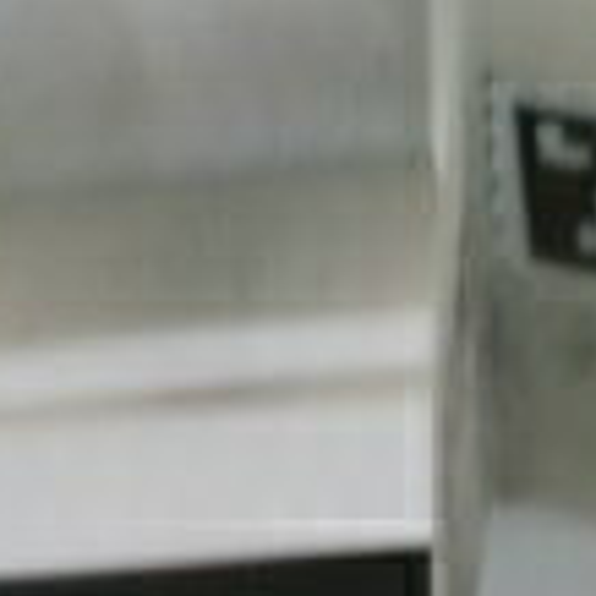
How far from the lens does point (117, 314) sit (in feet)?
0.50

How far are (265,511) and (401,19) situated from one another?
0.185 ft

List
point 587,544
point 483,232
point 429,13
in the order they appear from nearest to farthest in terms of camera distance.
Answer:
point 587,544, point 483,232, point 429,13

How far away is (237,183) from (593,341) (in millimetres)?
104

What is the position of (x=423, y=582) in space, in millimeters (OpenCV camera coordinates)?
(30, 39, 207)

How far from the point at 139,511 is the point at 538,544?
114 mm

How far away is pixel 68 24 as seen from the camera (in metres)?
0.16

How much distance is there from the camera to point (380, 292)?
148 mm

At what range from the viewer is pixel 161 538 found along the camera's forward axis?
165 mm

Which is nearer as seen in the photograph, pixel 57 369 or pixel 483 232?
pixel 483 232

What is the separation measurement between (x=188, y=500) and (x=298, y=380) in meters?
0.03

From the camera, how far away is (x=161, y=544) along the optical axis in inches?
6.49

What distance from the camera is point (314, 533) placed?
16.2 centimetres

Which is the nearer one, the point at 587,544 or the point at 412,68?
the point at 587,544

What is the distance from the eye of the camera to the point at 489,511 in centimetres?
5.9

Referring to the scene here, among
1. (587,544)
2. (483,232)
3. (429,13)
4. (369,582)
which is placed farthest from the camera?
(369,582)

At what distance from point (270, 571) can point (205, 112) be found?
0.07m

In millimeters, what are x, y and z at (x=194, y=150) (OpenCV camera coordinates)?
(-19, -16, 166)

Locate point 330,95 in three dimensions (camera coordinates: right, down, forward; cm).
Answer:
(0.6, -2.1, 15.9)

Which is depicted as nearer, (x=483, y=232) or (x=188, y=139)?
(x=483, y=232)

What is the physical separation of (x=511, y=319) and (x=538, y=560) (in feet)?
0.05

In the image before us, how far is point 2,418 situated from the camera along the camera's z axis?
158 mm

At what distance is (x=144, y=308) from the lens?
0.15 metres
